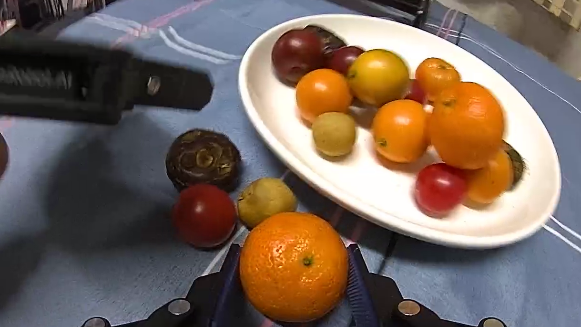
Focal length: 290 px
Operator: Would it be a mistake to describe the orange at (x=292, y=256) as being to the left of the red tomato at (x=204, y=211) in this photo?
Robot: yes
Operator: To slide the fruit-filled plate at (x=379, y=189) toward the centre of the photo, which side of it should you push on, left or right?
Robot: right
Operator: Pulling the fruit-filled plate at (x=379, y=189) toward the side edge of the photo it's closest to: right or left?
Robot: right
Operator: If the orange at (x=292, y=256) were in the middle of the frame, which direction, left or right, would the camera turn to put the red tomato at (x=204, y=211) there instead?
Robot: left
